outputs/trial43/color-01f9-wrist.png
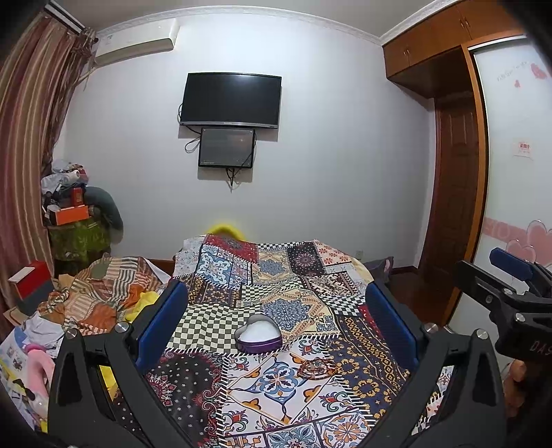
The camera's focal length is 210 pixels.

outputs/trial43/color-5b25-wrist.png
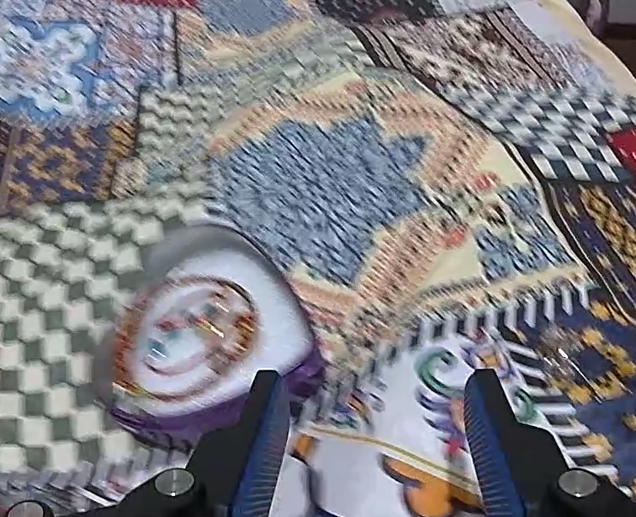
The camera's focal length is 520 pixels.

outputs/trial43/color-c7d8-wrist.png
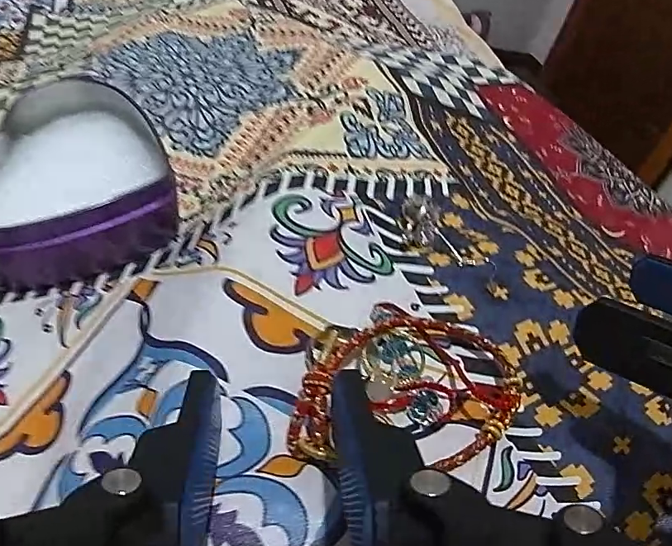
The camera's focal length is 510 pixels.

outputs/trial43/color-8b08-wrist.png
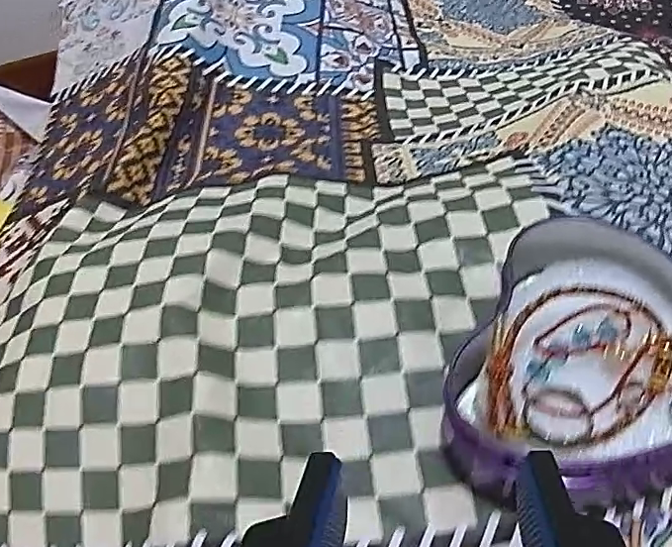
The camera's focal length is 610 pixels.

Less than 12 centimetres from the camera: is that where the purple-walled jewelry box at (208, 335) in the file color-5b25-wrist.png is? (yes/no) No
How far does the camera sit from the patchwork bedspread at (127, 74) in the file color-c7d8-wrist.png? I'd estimate 25.7 centimetres.
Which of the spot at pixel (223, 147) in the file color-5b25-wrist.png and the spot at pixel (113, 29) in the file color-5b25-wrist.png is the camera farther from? The spot at pixel (113, 29) in the file color-5b25-wrist.png lies farther out.
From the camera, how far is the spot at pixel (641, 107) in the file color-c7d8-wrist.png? Roughly 152.1 centimetres from the viewpoint.
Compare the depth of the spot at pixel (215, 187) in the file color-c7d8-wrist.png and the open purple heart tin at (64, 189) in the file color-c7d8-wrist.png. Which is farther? The farther one is the spot at pixel (215, 187) in the file color-c7d8-wrist.png.
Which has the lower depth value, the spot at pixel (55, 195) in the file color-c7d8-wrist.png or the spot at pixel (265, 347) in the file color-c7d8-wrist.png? Pretty sure it's the spot at pixel (265, 347) in the file color-c7d8-wrist.png.
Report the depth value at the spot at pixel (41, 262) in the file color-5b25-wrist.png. Approximately 28.4 centimetres.
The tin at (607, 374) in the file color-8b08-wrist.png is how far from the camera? Somewhere near 17.4 centimetres.
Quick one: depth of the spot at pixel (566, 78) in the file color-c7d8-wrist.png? 187.7 centimetres, roughly.
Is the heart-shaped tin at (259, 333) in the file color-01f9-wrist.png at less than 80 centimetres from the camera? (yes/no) Yes
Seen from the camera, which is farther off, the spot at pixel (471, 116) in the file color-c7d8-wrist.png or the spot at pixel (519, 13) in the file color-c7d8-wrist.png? Looks like the spot at pixel (519, 13) in the file color-c7d8-wrist.png.
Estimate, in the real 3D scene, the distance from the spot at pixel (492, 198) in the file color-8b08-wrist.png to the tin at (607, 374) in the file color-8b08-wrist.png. It's about 10.9 centimetres.
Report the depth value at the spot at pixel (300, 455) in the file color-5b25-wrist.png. It's roughly 20.1 centimetres from the lens.
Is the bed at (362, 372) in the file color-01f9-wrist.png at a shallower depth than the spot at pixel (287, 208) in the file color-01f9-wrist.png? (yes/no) Yes
